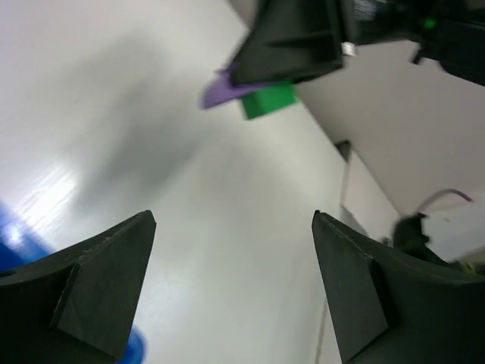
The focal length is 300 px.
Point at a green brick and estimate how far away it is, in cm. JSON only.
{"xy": [270, 98], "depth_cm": 21.4}
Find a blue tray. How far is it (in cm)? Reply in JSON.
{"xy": [23, 246], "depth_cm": 16.4}
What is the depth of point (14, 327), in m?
0.061
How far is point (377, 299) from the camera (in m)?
0.078
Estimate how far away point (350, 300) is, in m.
0.099
